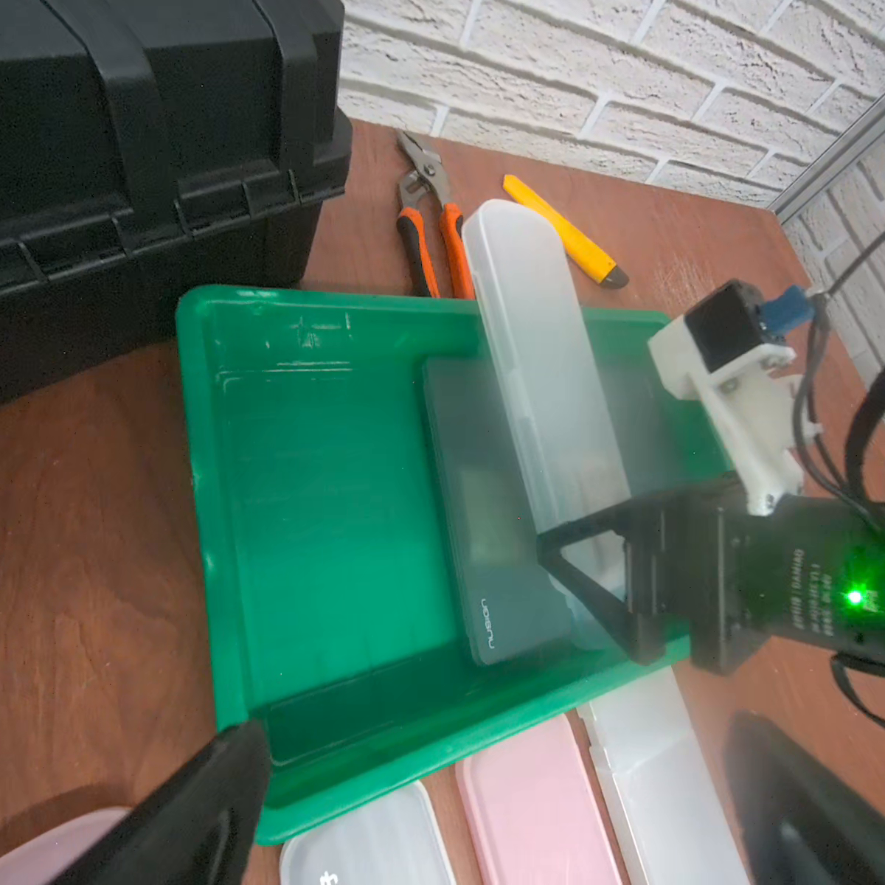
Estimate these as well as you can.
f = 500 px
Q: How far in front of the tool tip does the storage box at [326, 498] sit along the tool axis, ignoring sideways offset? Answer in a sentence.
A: Along where the gripper points, the separation between its tips and the storage box at [326, 498] is 0.198 meters.
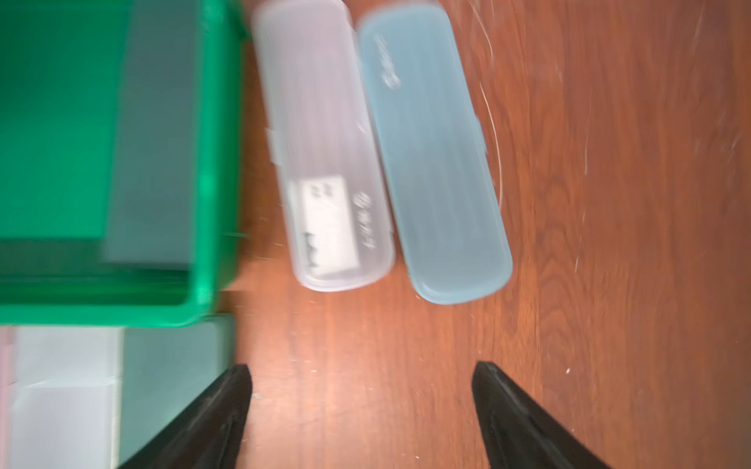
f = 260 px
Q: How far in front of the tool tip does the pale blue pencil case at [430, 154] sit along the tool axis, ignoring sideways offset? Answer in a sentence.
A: Along where the gripper points, the separation between its tips and the pale blue pencil case at [430, 154] is 0.152 meters.
